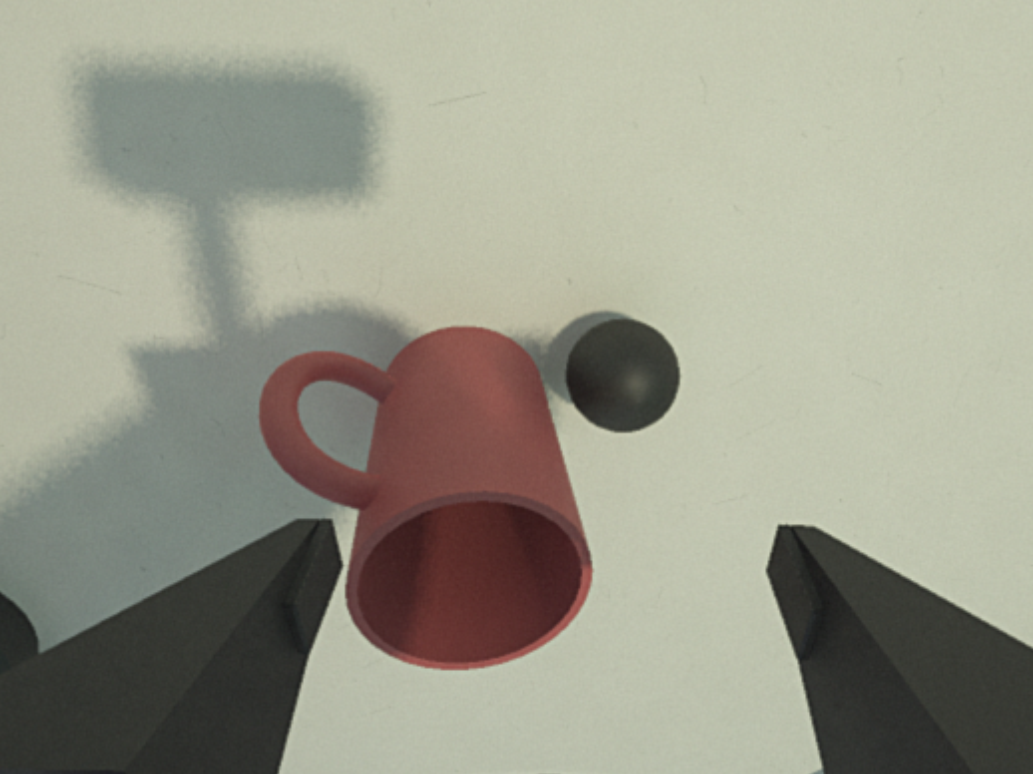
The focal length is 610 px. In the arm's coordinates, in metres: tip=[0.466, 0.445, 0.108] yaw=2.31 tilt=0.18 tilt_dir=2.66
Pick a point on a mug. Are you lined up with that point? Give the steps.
Mug: at (433, 455)
Where the gripper would land: (498, 281)
Offset right in the image ~ -0.024 m
Offset up in the image ~ -0.017 m
Image right, in the arm's axes = (cos(yaw), sin(yaw)) = (cos(2.31), sin(2.31)) = (-0.674, 0.739)
Image up, in the arm's axes = (-sin(yaw), cos(yaw)) = (-0.739, -0.674)
Move = offset right * image right + offset up * image up = -0.024 * (-0.674, 0.739) + (-0.017) * (-0.739, -0.674) = (0.029, -0.006) m
Target = tip + move = (0.466, 0.445) + (0.029, -0.006) = (0.495, 0.439) m
Distance to move = sqrt(0.029**2 + (-0.006)**2) = 0.030 m
Lined up (within 0.02 m)? 0.030 >= 0.02, so no
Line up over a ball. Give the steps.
Ball: at (623, 376)
Where the gripper would land: (498, 281)
Offset right in the image ~ 0.039 m
Offset up in the image ~ -0.021 m
Image right, in the arm's axes = (cos(yaw), sin(yaw)) = (cos(2.31), sin(2.31)) = (-0.674, 0.739)
Image up, in the arm's axes = (-sin(yaw), cos(yaw)) = (-0.739, -0.674)
Move = offset right * image right + offset up * image up = 0.039 * (-0.674, 0.739) + (-0.021) * (-0.739, -0.674) = (-0.011, 0.043) m
Target = tip + move = (0.466, 0.445) + (-0.011, 0.043) = (0.455, 0.488) m
Distance to move = sqrt((-0.011)**2 + 0.043**2) = 0.044 m
Lined up already (within 0.02 m)? 0.044 >= 0.02, so no
